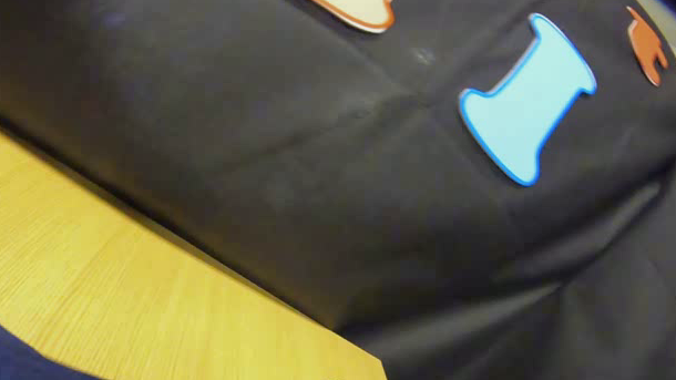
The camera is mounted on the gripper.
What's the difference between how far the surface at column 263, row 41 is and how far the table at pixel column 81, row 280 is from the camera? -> The surface at column 263, row 41 is 8.8 cm farther back.
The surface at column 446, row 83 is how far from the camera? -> 38.1 cm or so.
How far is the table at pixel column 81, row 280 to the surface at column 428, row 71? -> Approximately 41.9 cm.
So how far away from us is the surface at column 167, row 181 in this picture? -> The camera is 35.9 cm from the surface at column 167, row 181.
